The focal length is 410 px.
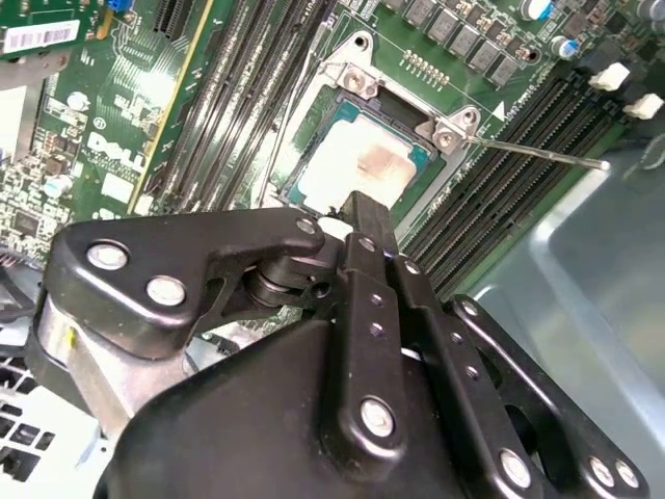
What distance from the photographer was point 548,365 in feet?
0.54

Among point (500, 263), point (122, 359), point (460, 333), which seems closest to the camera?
point (122, 359)

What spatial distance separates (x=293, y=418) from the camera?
63 mm

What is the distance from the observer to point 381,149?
0.18 m

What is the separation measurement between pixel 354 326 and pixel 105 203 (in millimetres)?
176

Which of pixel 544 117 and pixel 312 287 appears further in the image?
pixel 544 117

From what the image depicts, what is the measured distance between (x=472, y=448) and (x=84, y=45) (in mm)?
195

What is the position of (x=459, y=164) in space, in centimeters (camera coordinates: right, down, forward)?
(5.9, -3.8, 18.9)

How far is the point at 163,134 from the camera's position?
6.19 inches

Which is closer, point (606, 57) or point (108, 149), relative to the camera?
point (606, 57)

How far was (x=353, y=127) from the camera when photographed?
0.17 metres

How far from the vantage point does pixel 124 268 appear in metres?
0.07

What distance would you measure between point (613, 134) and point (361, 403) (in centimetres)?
18.2

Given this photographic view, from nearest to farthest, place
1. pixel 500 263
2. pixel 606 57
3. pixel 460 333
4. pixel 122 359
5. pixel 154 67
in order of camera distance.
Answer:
pixel 122 359 < pixel 460 333 < pixel 606 57 < pixel 154 67 < pixel 500 263

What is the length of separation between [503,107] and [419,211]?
5.8 cm

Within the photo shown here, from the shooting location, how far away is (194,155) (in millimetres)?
186

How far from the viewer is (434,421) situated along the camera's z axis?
0.08 m

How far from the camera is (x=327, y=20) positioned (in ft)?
0.52

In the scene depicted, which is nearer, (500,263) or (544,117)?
(544,117)

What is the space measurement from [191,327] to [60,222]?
18.5 centimetres

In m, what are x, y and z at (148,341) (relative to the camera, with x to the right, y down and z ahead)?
(-0.030, 0.015, 0.066)

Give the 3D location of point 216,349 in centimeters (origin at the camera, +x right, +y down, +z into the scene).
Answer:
(-7.0, 6.3, 25.4)

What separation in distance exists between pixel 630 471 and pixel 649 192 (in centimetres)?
12.1
